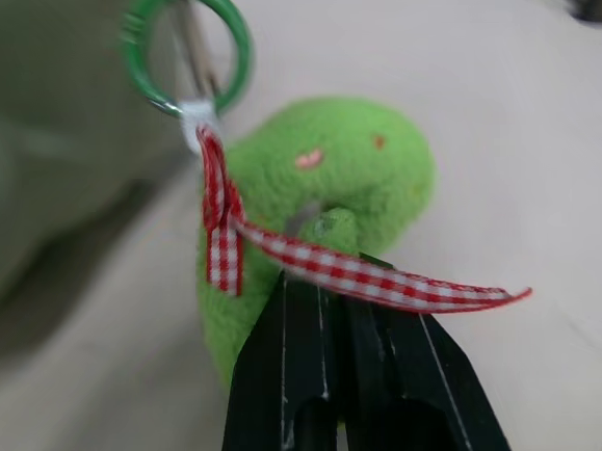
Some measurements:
Measured from the camera, the point at [308, 125] is 3.7 inches away.
Of the point at [385, 231] and the point at [380, 320], the more distant from the viewpoint is the point at [385, 231].
Measured in 3D, the distance from the point at [84, 383] to the point at [385, 231] is 3.4 inches.
The distance from the camera to the point at [84, 383] is 4.2 inches.
Comparing the point at [147, 240] and the point at [334, 134], the more distant object is the point at [147, 240].
